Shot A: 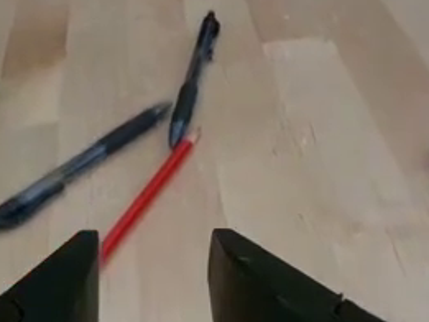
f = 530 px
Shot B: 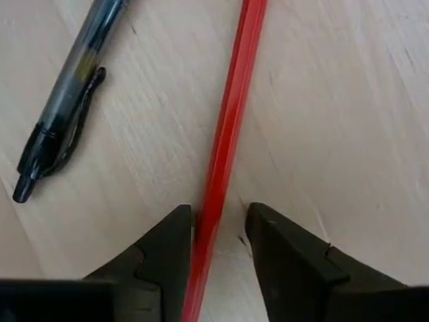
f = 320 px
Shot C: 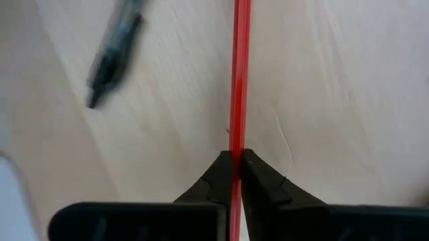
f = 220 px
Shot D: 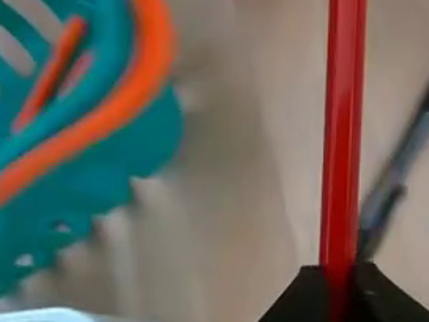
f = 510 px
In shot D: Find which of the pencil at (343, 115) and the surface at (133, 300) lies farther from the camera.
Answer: Looks like the surface at (133, 300).
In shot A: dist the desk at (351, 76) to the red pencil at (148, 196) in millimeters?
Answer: Best guess: 159 millimeters.
